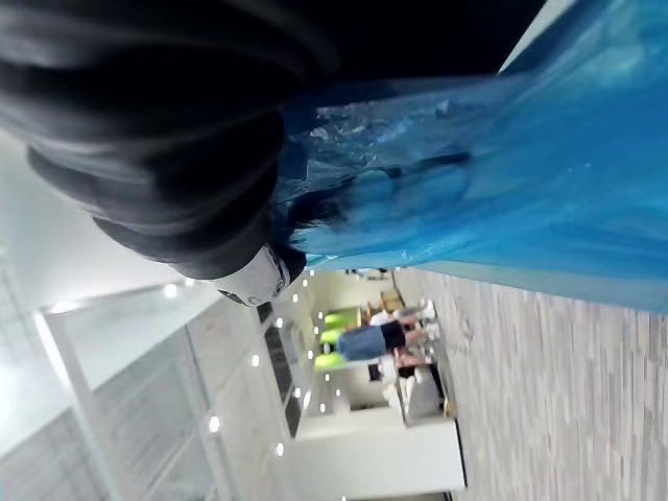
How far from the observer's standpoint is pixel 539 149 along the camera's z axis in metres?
0.148

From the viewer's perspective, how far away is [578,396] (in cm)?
138.5

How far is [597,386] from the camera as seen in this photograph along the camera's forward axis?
48.87 inches

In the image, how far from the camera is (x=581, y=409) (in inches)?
54.26

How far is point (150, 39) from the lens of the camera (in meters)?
0.107

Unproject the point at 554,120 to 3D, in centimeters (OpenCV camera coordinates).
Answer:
(10.5, -6.4, 14.3)

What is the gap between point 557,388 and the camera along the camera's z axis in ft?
5.076

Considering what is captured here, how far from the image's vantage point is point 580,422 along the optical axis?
139.9cm

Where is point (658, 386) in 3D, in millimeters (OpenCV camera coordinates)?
(1031, 388, 949)

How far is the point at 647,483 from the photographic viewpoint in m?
1.039

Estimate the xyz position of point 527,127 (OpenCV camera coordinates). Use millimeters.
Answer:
(91, -60, 142)

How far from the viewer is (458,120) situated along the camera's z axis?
0.134 meters
